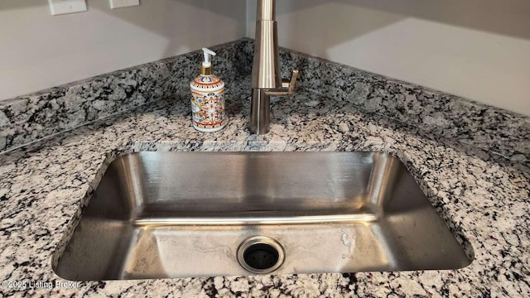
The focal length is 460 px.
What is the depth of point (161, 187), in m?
1.122
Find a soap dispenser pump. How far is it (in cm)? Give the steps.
Location: (208, 98)
Edges: (205, 48), (209, 132)
Apparent size = √((209 − 205)² + (132 − 48)²) = 84 px
True size ≈ 19.3 cm
Distance from the camera = focal length × true size / apparent size = 460 × 19.3 / 84 = 105.7 cm
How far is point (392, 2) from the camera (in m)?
1.109
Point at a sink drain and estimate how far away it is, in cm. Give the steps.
Location: (260, 254)
Edges: (238, 253), (284, 256)
Apparent size = √((284 − 238)² + (256 − 253)²) = 46 px
True size ≈ 10.8 cm
Distance from the camera = focal length × true size / apparent size = 460 × 10.8 / 46 = 108.0 cm
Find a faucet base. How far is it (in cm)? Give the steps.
Location: (260, 112)
Edges: (260, 88), (260, 133)
Apparent size = 133 − 88 = 45 px
True size ≈ 10.4 cm
Distance from the camera = focal length × true size / apparent size = 460 × 10.4 / 45 = 106.3 cm
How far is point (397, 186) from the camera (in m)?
1.087
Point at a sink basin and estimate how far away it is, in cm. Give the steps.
Location: (256, 218)
Edges: (80, 218), (435, 215)
Apparent size = √((435 − 80)² + (218 − 215)²) = 355 px
True size ≈ 84.5 cm
Distance from the camera = focal length × true size / apparent size = 460 × 84.5 / 355 = 109.5 cm
